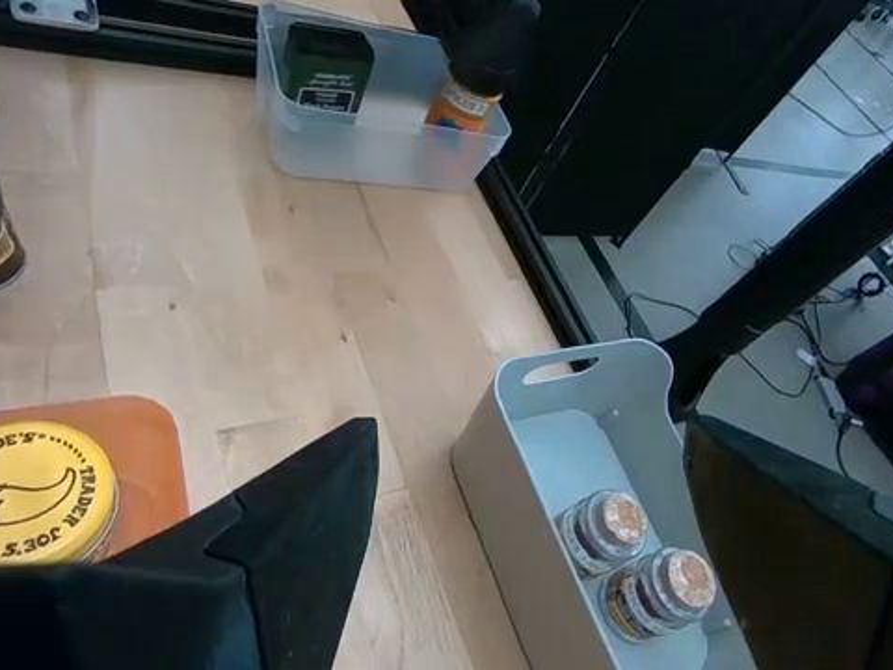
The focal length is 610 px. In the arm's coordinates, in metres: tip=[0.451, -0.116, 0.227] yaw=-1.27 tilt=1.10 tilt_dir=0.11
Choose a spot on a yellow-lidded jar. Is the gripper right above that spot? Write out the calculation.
Yellow-lidded jar: pixel (4, 494)
Spot straight below the gripper: below the image
Gap right in the image ≈ -0.114 m
Gap up in the image ≈ 0.021 m
Image right, in the arm's axes = (cos(yaw), sin(yaw)) = (cos(-1.27), sin(-1.27)) = (0.296, -0.955)
Image up, in the arm's axes = (-sin(yaw), cos(yaw)) = (0.955, 0.296)
Move = gap right * image right + gap up * image up = -0.114 * (0.296, -0.955) + 0.021 * (0.955, 0.296) = (-0.014, 0.115) m
Target = tip + move = (0.451, -0.116) + (-0.014, 0.115) = (0.437, -0.001) m
Length of the move = sqrt((-0.014)^2 + 0.115^2) = 0.116 m
Lined up (within 0.02 m)? 0.116 >= 0.02, so no
